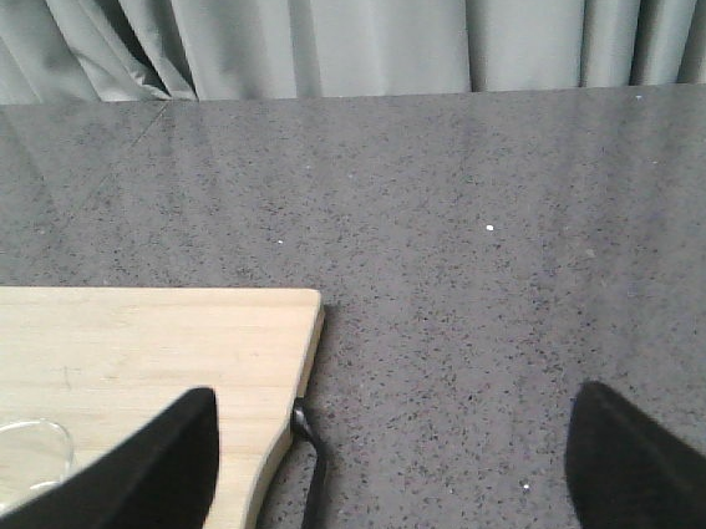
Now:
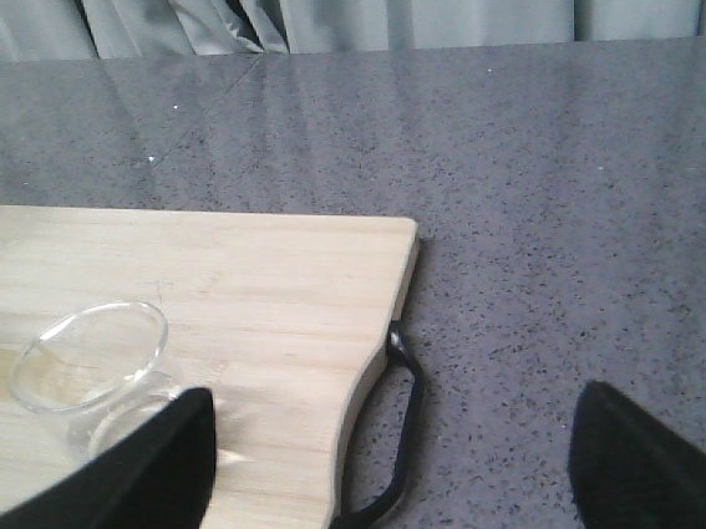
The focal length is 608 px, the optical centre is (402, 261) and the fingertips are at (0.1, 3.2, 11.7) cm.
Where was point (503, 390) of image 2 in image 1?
[399, 459]
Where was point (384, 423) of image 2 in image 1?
[289, 501]
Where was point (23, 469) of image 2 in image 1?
out of view
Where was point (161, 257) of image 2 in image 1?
[68, 340]
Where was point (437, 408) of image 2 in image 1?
[339, 482]
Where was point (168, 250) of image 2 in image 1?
[75, 333]
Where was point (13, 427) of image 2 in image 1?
out of view
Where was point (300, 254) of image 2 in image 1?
[208, 332]
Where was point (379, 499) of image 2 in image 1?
out of view
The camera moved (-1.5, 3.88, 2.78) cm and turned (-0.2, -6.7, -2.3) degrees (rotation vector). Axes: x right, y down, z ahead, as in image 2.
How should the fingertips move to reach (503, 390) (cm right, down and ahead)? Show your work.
In image 1: (399, 459)
Lens distortion: small
Corrected for the turn = (399, 459) rotated by (0.2, 6.7, 2.3) degrees = (462, 459)
Disparity in y = 459 - 390 = 69 px
Pixels from centre = 459 - 261 = 198 px
Depth = (focal length * move down - pixels from centre * move ahead) / disparity = (608 * 3.88 - 198 * 2.78) / 69 = (2359.04 - 550.44) / 69 = 1808.6 / 69 = 26.2 cm
Right of the camera = (x - centre x) * depth / focal length = (503 - 402) * 26.2 / 608 = 4.4 cm
Down from the camera = (y - centre y) * depth / focal length = (390 - 261) * 26.2 / 608 = 5.6 cm
Offset = (right, down, depth) - fingertips = (4.4, 5.6, 26.2) - (0.1, 3.2, 11.7) = (4.3, 2.4, 14.5) cm
Between the fingers? no
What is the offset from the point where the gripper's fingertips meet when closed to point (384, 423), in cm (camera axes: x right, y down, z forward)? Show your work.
In image 1: (289, 501)
Lens distortion: small
Corrected for the turn = (289, 501) rotated by (0.2, 6.7, 2.3) degrees = (352, 492)
Disparity in y = 492 - 423 = 69 px
Pixels from centre = 492 - 261 = 231 px
Depth = (focal length * move down - pixels from centre * move ahead) / disparity = (608 * 3.88 - 231 * 2.78) / 69 = (2359.04 - 642.18) / 69 = 1716.86 / 69 = 24.9 cm
Right of the camera = (x - centre x) * depth / focal length = (384 - 402) * 24.9 / 608 = -0.7 cm
Down from the camera = (y - centre y) * depth / focal length = (423 - 261) * 24.9 / 608 = 6.6 cm
Offset = (right, down, depth) - fingertips = (-0.7, 6.6, 24.9) - (0.1, 3.2, 11.7) = (-0.8, 3.4, 13.2) cm
Between the fingers? no
